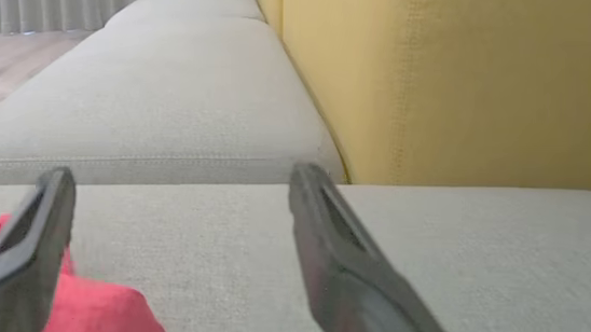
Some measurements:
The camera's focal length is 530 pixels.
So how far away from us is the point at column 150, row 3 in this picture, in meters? It's roughly 2.02 meters from the lens.
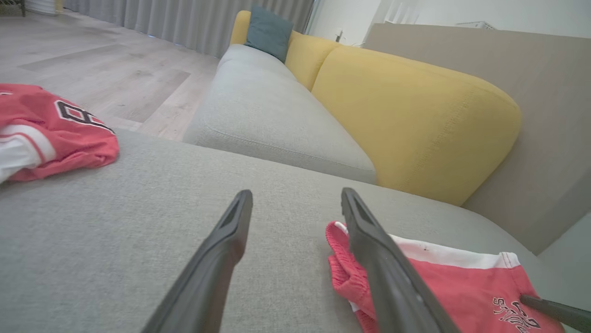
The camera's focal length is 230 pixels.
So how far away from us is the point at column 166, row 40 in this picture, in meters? It's roughly 2.98 meters from the lens.
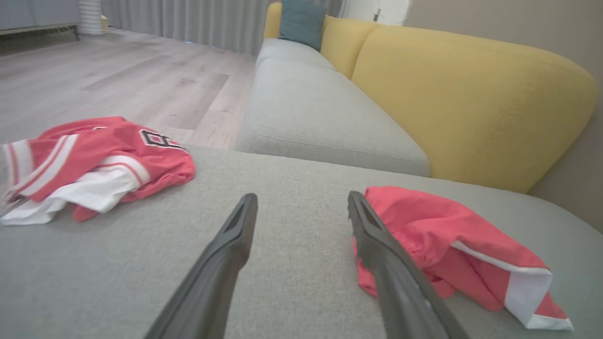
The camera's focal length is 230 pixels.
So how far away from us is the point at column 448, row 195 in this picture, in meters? It's roughly 0.42 meters from the lens.
